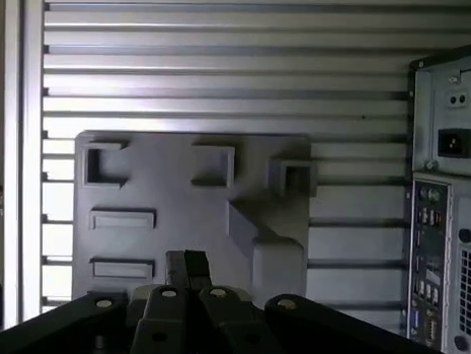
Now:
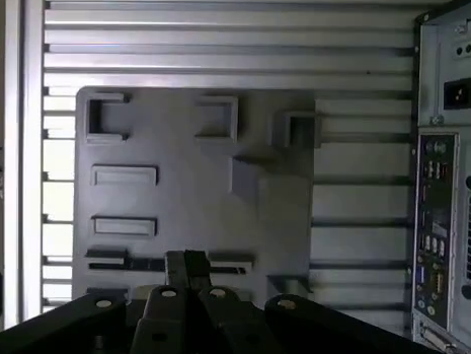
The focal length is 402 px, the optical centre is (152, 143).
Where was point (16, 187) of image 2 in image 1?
[16, 229]
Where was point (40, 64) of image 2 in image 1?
[39, 107]
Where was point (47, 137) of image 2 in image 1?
[46, 179]
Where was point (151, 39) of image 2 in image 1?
[148, 83]
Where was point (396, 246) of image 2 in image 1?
[391, 288]
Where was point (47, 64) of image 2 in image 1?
[46, 108]
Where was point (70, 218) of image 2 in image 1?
[69, 258]
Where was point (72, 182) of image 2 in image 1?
[71, 223]
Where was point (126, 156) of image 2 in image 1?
[124, 201]
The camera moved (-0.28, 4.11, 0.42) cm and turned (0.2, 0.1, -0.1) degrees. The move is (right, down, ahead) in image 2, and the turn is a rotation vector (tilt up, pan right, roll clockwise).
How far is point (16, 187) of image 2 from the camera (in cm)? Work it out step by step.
Same point in image 1: (16, 229)
Lens distortion: small
Without the rotation = (16, 229) rotated by (-0.2, -0.1, 0.1) degrees = (15, 230)
Disparity in y = 230 - 187 = 43 px
Pixels from centre = 230 - 143 = 87 px
Depth = (focal length * move down - pixels from centre * move ahead) / disparity = (402 * 4.11 - 87 * 0.42) / 43 = (1652.22 - 36.54) / 43 = 1615.68 / 43 = 37.6 cm
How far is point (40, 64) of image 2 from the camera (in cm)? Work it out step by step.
Same point in image 1: (39, 107)
Lens distortion: small
Without the rotation = (39, 107) rotated by (-0.2, -0.1, 0.1) degrees = (38, 108)
Disparity in y = 108 - 64 = 44 px
Pixels from centre = 108 - 143 = -35 px
Depth = (focal length * move down - pixels from centre * move ahead) / disparity = (402 * 4.11 - (-35) * 0.42) / 44 = (1652.22 - (-14.7)) / 44 = 1666.92 / 44 = 37.9 cm
